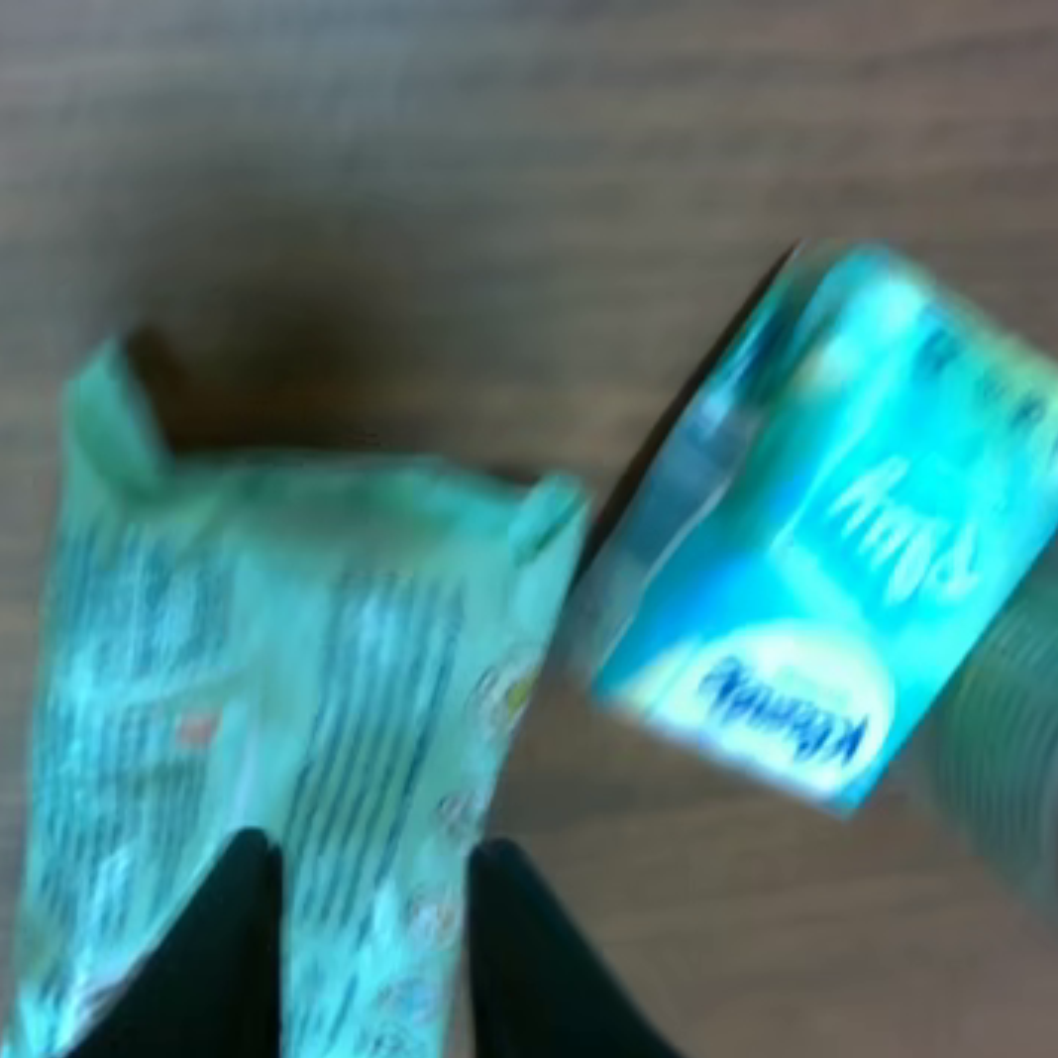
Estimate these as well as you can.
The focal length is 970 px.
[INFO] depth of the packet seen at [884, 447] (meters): 0.131
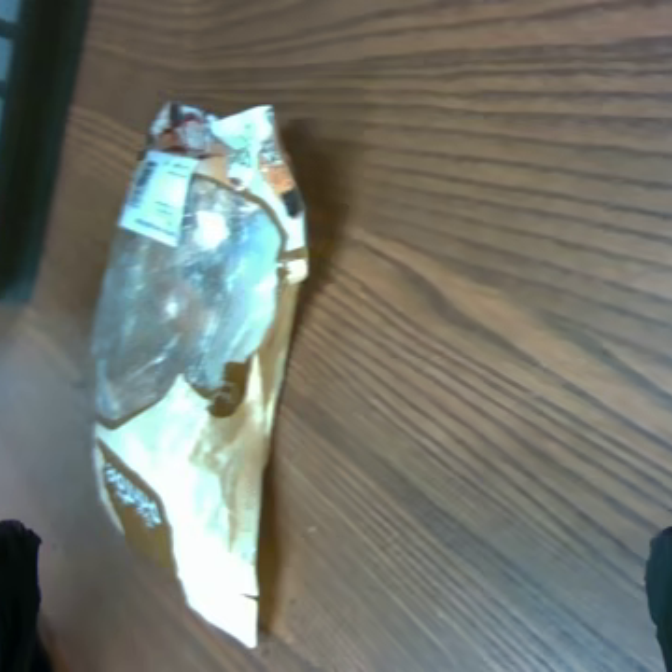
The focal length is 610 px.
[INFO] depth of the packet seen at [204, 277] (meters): 0.270
